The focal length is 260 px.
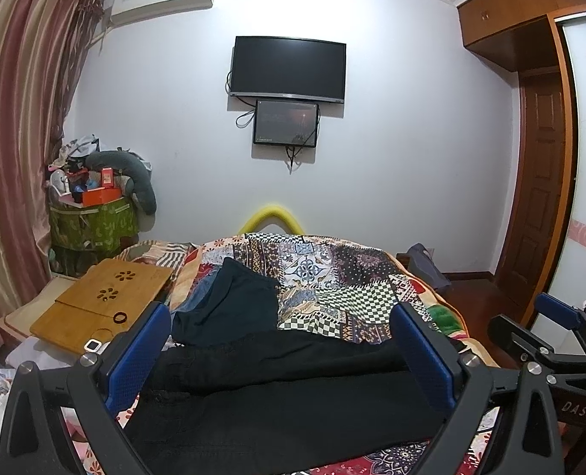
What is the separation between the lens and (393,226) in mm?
1888

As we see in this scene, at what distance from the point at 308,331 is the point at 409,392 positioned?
252 millimetres

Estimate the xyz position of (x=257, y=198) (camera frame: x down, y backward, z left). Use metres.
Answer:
(-0.264, -1.757, 0.240)

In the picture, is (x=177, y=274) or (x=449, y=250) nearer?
(x=177, y=274)

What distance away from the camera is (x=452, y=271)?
2.079 m

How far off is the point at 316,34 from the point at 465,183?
1.614 meters

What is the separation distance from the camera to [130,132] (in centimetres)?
152.3

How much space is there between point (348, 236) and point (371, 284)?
3.461ft

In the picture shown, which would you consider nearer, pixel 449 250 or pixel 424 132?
pixel 424 132

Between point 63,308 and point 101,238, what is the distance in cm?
90.5

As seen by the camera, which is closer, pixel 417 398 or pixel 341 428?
pixel 341 428

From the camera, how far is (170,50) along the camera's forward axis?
53.19 inches

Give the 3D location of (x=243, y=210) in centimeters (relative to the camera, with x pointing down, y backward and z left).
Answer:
(-18.6, -178.0, 34.1)

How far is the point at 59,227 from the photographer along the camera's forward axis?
124.6cm

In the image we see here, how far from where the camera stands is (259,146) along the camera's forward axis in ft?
5.392

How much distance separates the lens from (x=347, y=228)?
1.870 meters

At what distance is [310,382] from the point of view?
380 mm

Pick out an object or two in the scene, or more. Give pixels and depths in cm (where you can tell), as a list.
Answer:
- green bin [91, 224]: 125.9 cm
- patchwork quilt [335, 279]: 90.3 cm
- dark teal garment [232, 305]: 68.4 cm
- wooden lap desk [104, 305]: 63.4 cm
- door [540, 194]
- TV [288, 68]: 141.8 cm
